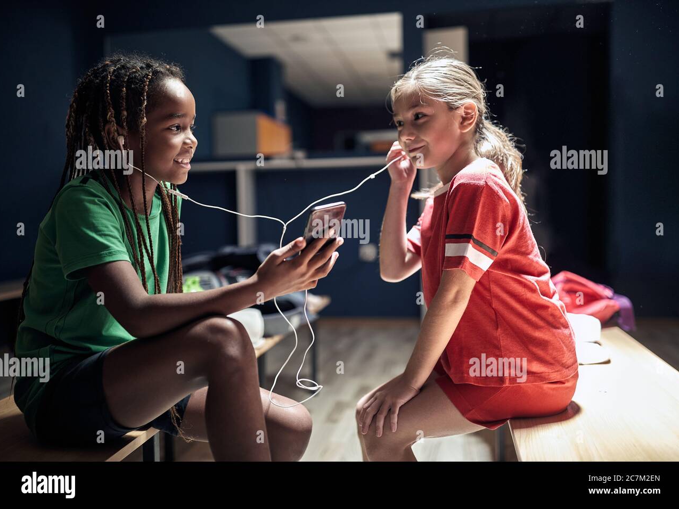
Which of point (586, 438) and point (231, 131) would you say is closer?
point (586, 438)

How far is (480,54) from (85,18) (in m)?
0.86

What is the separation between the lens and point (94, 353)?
86 cm

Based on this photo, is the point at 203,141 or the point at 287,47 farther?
the point at 287,47

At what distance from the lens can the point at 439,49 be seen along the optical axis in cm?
100

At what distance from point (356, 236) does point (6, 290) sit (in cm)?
79

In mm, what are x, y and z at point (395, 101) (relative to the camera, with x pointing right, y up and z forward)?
(97, 265, 970)

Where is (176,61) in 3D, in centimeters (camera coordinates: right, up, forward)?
(-28, 33, 96)

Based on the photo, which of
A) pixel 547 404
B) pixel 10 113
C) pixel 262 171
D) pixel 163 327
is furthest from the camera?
pixel 262 171

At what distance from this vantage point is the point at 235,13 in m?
2.37

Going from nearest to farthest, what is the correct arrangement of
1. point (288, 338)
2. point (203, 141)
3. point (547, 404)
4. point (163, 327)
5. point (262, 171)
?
point (163, 327)
point (547, 404)
point (288, 338)
point (262, 171)
point (203, 141)

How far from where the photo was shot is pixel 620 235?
39.4 inches

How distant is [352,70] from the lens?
7.25 m

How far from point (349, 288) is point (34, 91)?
4.77 feet

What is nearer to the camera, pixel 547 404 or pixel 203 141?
pixel 547 404

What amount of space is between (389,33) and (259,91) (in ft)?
5.69

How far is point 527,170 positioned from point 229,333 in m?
0.61

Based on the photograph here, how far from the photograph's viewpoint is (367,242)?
2.56m

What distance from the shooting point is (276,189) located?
143 centimetres

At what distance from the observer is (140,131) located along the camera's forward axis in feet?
2.74

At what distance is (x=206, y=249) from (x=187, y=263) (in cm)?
17

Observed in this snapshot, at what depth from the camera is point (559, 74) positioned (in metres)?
1.03

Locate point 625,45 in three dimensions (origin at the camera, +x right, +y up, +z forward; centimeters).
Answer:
(49, 36, 96)
